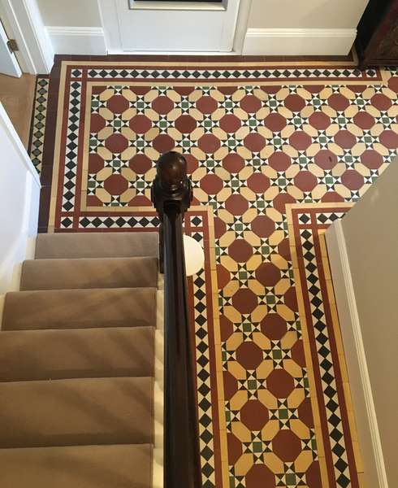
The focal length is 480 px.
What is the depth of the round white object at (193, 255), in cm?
226.6
